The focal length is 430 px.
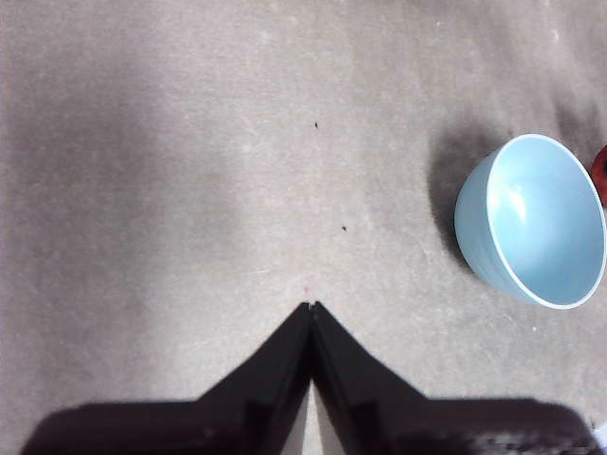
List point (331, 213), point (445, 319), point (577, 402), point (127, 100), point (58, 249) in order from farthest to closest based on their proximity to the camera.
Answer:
point (577, 402)
point (445, 319)
point (331, 213)
point (127, 100)
point (58, 249)

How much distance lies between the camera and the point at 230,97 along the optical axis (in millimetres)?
270

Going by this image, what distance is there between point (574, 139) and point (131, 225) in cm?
40.1

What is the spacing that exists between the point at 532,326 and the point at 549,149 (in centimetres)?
13.8

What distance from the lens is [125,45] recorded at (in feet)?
0.818

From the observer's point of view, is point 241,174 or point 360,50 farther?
point 360,50

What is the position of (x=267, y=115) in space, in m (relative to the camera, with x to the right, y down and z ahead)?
(-0.023, -0.072, 0.279)

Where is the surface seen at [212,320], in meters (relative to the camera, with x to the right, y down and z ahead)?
(-0.050, 0.051, 0.240)

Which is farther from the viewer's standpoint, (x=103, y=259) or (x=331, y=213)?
(x=331, y=213)

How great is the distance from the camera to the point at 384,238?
299mm

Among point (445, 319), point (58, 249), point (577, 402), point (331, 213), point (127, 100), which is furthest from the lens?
point (577, 402)

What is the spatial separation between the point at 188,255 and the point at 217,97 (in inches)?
3.88

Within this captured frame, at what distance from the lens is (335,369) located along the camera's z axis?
8.9 centimetres

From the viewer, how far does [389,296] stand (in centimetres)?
29.2

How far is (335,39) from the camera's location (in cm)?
31.3

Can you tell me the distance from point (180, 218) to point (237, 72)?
0.102m

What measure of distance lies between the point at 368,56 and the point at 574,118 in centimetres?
23.6

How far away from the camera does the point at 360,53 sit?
0.321 meters

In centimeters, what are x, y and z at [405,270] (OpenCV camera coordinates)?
(7.1, 3.0, 30.1)

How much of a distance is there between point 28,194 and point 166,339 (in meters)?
0.099

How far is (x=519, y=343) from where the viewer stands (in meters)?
0.333

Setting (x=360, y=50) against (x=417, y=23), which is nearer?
(x=360, y=50)

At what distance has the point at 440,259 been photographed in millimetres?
316
